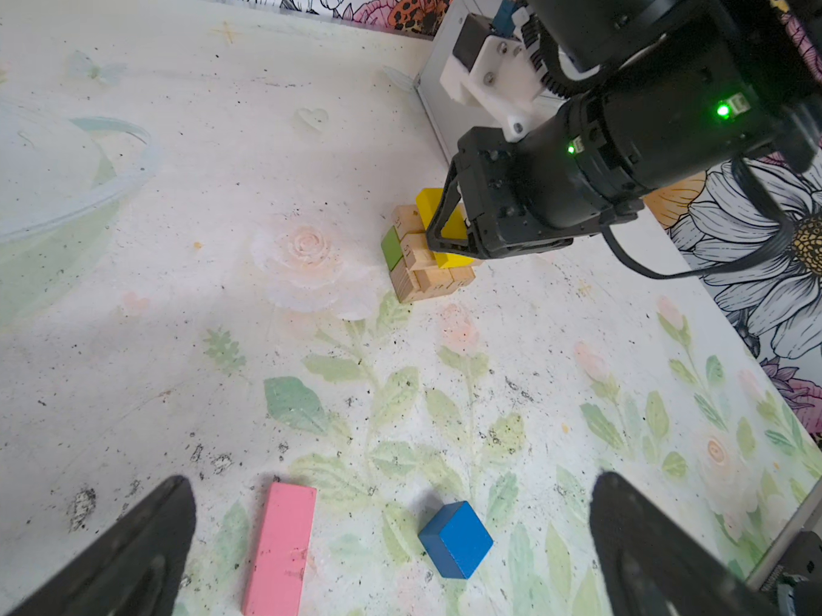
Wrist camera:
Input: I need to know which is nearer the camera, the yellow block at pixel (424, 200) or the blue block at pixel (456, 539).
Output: the blue block
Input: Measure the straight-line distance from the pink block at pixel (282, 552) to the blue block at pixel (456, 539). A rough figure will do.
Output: My estimate is 4 inches.
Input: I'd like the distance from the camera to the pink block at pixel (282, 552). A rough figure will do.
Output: The depth is 9 inches.
